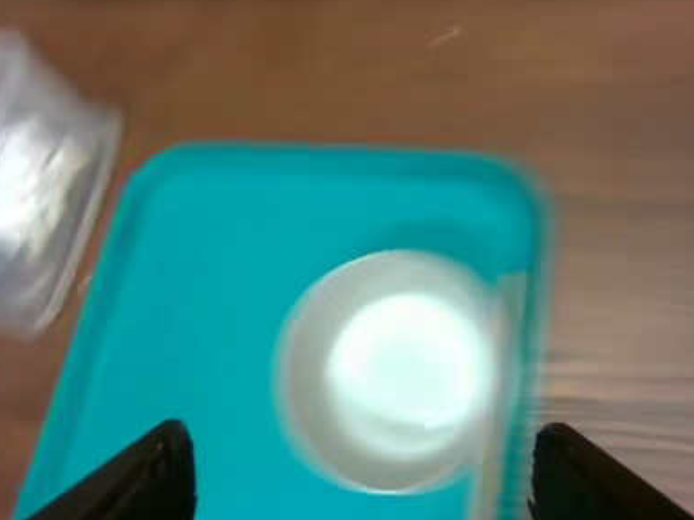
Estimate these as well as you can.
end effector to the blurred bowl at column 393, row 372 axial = 19cm
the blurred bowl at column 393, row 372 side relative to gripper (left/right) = right
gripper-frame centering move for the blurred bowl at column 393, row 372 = right 2cm, down 13cm
